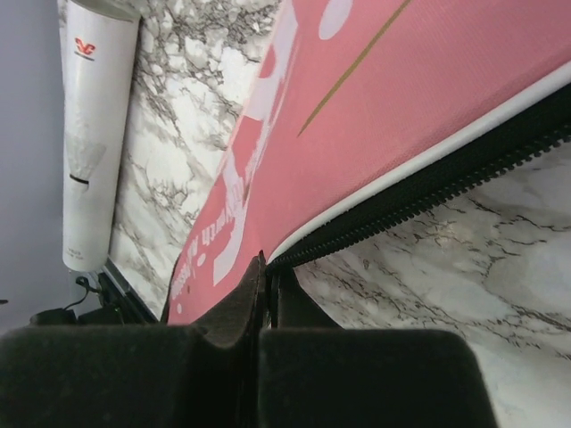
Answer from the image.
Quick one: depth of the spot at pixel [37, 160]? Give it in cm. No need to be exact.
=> 64 cm
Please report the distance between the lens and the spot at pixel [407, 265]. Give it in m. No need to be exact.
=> 0.22 m
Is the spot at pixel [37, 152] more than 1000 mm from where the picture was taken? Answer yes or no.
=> no
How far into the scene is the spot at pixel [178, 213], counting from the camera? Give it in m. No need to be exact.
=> 0.40 m
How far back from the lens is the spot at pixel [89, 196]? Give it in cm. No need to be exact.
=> 47 cm
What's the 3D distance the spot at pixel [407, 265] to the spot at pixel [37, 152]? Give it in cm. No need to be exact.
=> 70 cm
